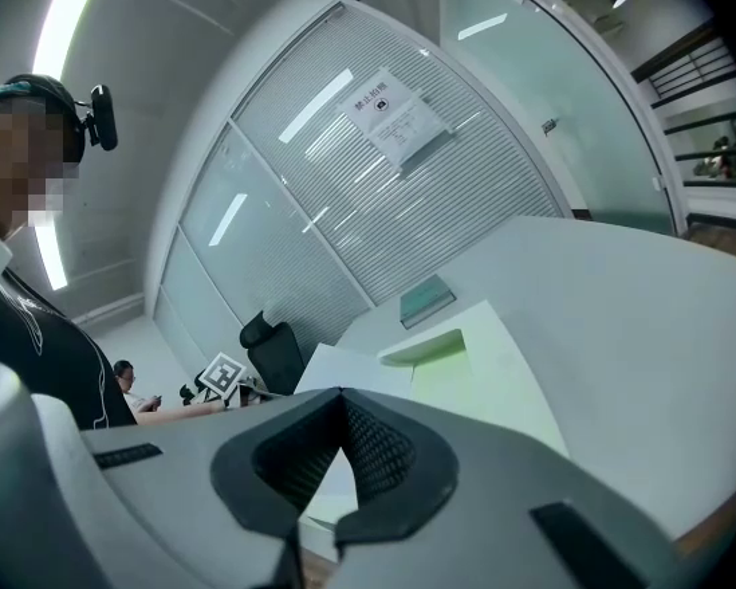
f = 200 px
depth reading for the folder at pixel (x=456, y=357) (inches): 14
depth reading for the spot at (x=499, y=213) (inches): 34
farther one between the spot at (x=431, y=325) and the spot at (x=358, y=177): spot at (x=358, y=177)
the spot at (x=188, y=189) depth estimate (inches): 49
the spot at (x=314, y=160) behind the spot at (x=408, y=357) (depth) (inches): 23
